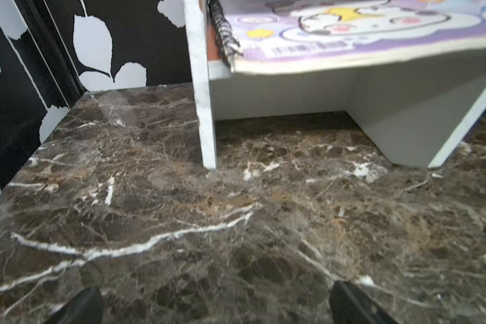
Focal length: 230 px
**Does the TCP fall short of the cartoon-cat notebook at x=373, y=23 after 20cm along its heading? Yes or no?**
No.

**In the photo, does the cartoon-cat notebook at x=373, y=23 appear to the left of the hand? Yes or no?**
No.

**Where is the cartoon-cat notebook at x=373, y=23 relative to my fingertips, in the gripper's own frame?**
10.4cm right, 10.1cm up and 10.5cm forward.

